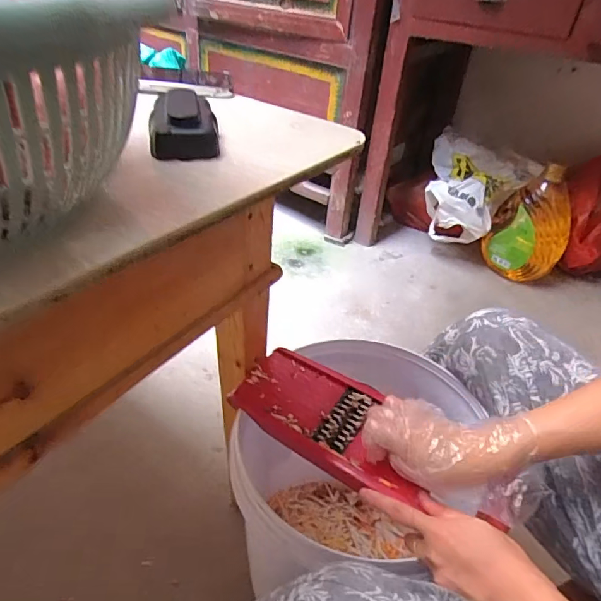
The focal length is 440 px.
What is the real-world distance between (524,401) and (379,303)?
77.3cm

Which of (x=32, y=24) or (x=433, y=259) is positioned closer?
(x=32, y=24)

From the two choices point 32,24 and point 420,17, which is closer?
point 32,24

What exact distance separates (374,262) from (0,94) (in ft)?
4.291

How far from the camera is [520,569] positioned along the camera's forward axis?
341 millimetres

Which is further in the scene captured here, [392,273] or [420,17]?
[392,273]

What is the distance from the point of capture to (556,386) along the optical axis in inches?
18.51

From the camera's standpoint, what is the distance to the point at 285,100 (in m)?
1.292

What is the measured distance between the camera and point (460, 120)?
1.412 meters

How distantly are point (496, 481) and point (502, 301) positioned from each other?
1010mm

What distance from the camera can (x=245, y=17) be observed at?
1245 millimetres

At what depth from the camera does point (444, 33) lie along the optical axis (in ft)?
3.483

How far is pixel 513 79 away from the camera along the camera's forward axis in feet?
4.385

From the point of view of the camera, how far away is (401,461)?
409mm

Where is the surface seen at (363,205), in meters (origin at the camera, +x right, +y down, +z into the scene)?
(0.197, -0.299, 1.401)

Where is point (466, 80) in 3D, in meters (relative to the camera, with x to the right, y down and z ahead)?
(0.491, -0.652, 1.334)

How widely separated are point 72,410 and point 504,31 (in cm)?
115.2

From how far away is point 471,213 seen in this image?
1.293 m

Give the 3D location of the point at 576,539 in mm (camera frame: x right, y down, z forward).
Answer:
(270, 235, 435)

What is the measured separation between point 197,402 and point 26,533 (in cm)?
37.4

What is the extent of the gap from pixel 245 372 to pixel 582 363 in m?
0.374

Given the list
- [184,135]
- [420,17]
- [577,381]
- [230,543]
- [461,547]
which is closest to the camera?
[184,135]

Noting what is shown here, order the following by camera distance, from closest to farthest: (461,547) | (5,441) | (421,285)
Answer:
(5,441)
(461,547)
(421,285)
